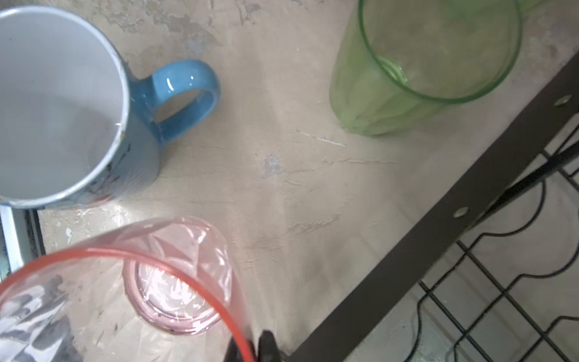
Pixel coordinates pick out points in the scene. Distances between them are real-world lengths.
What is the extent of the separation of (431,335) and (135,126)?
23.5 centimetres

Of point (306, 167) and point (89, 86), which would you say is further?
point (306, 167)

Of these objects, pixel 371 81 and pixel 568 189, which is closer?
pixel 371 81

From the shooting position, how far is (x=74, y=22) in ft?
0.392

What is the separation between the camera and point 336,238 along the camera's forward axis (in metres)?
0.232

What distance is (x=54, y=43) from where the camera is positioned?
13.2cm

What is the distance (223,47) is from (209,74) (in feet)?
0.336

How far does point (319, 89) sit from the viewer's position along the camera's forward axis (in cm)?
24.7

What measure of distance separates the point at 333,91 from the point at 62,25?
0.551ft

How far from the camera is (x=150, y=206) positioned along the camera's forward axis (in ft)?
0.691

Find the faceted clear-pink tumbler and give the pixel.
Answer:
(71,351)

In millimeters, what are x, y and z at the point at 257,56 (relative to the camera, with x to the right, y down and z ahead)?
(-27, -94, 243)

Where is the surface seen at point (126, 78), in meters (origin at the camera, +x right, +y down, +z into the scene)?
(-0.070, -0.041, 0.119)

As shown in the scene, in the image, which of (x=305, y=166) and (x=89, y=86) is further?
(x=305, y=166)

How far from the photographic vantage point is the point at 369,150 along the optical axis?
0.246 m

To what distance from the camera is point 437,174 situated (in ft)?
0.827

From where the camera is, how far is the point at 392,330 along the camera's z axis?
0.739ft

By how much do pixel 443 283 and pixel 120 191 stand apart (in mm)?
227
